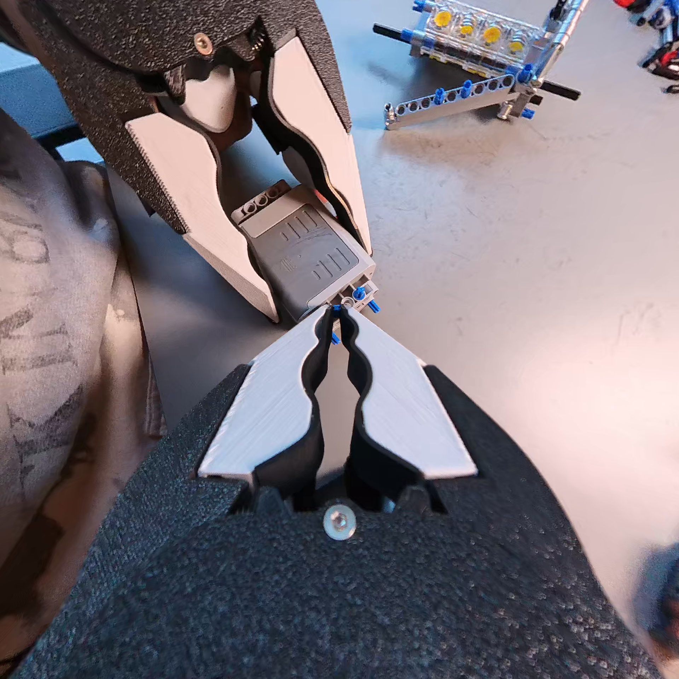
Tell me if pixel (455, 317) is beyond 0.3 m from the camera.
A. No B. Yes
A
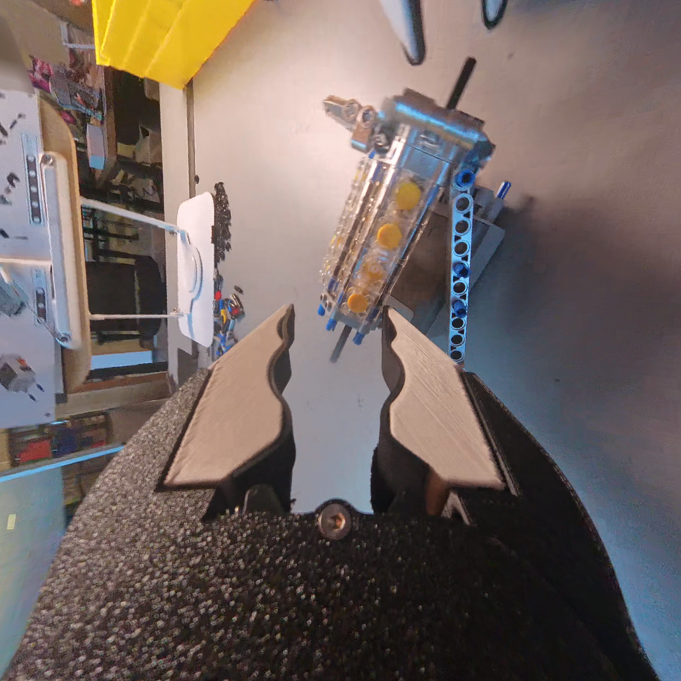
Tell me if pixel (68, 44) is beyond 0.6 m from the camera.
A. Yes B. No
A
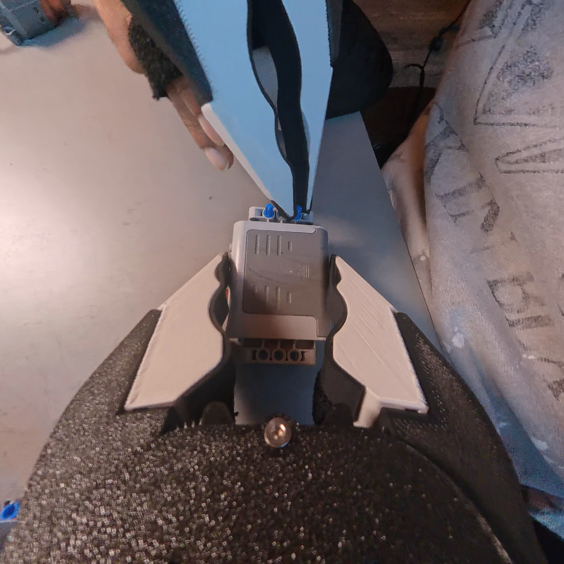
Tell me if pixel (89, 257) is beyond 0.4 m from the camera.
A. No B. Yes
A
